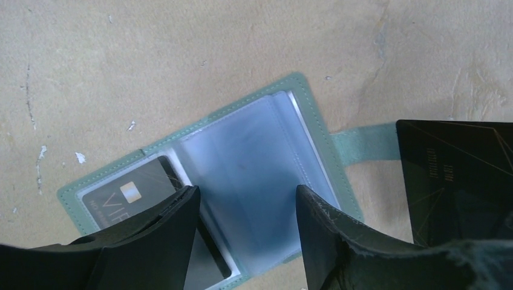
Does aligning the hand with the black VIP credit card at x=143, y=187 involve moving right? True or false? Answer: false
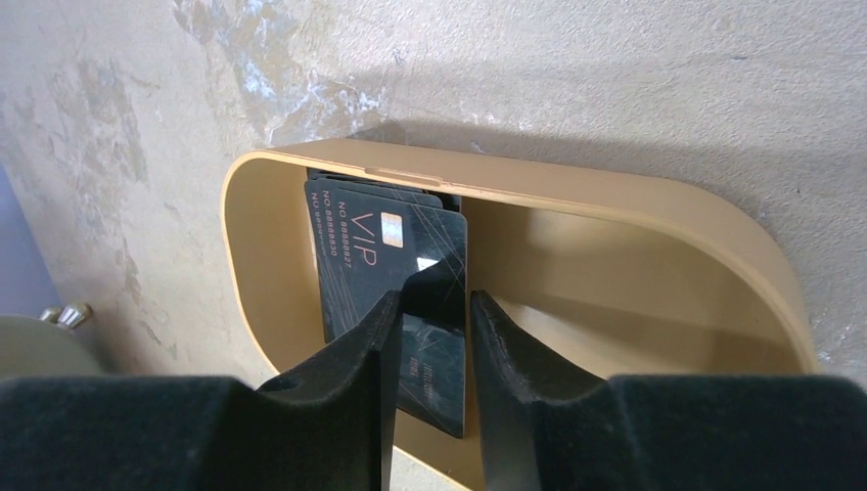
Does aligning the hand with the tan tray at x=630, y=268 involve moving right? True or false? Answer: true
